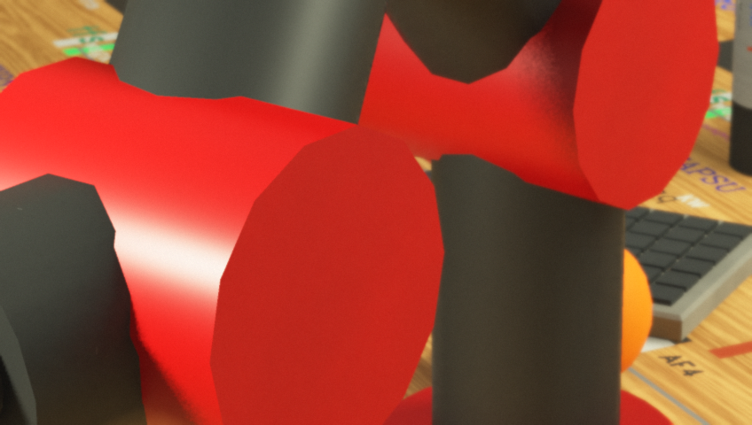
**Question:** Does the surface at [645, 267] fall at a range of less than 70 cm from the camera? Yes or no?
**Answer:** no

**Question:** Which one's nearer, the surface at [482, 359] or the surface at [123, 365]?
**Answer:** the surface at [123, 365]

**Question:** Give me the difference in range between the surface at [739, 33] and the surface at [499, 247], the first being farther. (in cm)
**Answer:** 42.9 cm

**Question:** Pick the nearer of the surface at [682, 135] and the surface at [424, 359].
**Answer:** the surface at [682, 135]

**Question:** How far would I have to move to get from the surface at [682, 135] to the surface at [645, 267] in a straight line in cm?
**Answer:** 27.6 cm

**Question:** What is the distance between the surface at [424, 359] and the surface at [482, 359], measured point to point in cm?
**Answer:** 20.1 cm

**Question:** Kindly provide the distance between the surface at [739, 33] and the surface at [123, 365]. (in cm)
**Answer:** 75.5 cm

